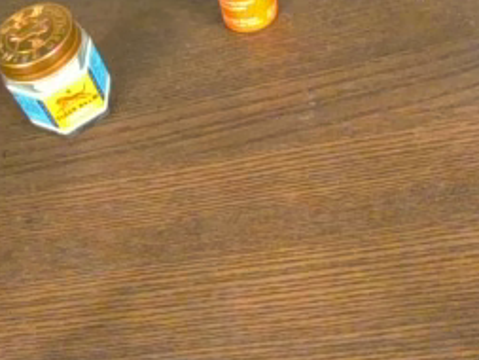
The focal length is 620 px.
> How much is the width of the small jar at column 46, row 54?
42 millimeters
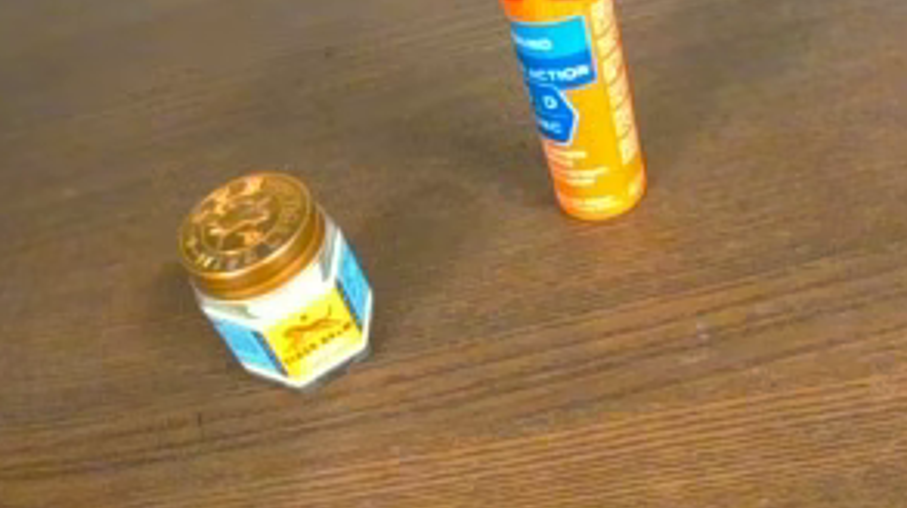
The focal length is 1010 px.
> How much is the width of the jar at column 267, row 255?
43 millimeters
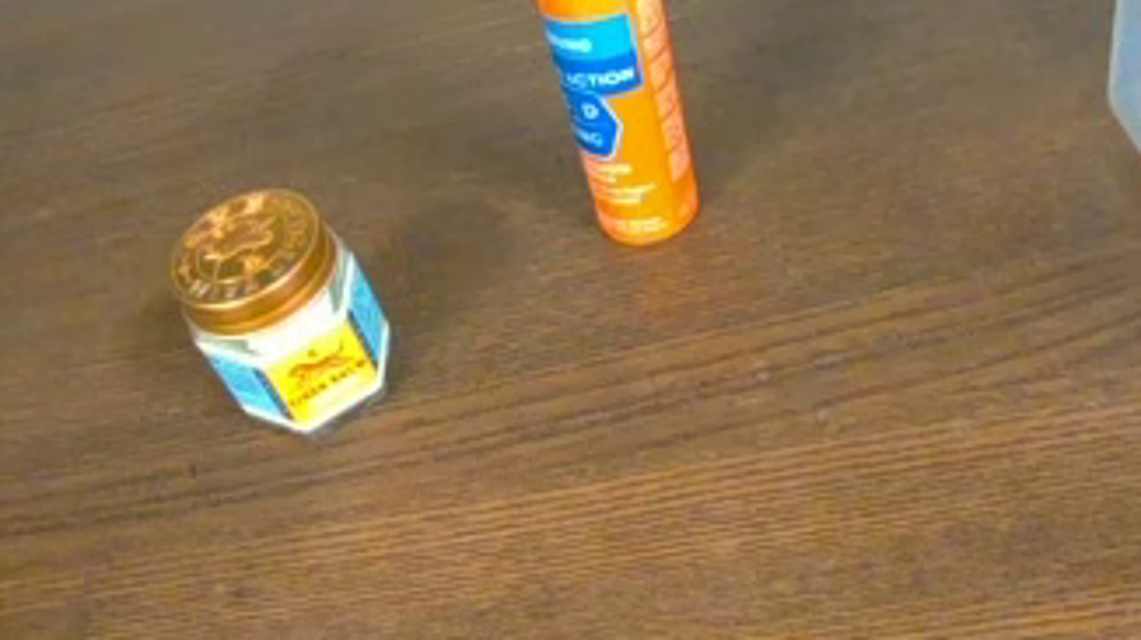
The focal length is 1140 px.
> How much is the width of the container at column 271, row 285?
42 millimeters
